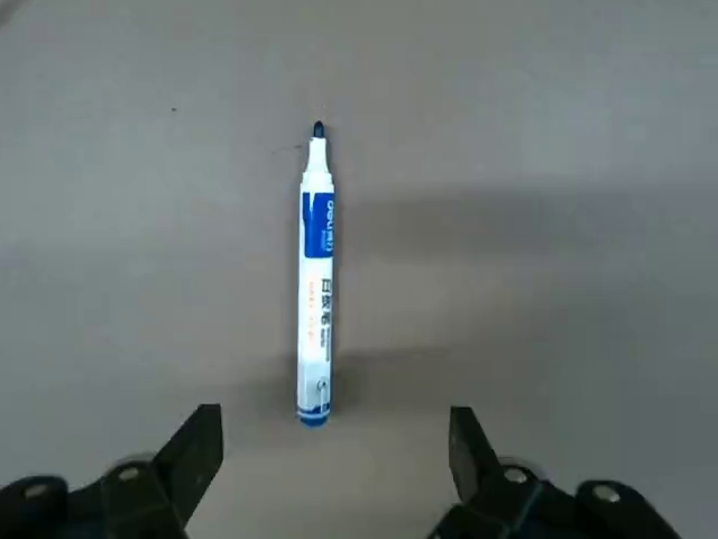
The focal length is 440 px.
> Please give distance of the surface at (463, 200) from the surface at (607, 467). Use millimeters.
154
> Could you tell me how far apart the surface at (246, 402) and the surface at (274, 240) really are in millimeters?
79
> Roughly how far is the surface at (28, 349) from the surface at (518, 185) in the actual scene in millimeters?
239
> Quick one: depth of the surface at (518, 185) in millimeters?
195
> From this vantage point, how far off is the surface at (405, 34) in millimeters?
184
